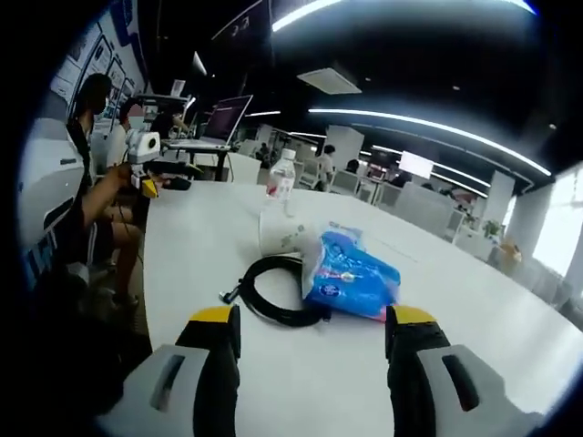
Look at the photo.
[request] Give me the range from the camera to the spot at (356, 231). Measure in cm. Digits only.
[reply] 51.0
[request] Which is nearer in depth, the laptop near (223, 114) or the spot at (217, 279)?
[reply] spot at (217, 279)
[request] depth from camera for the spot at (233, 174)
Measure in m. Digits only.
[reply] 2.096
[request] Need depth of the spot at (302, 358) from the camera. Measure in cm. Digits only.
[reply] 15.7
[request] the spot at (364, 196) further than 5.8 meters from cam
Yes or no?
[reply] no
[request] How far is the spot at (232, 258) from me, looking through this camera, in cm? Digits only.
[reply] 28.6
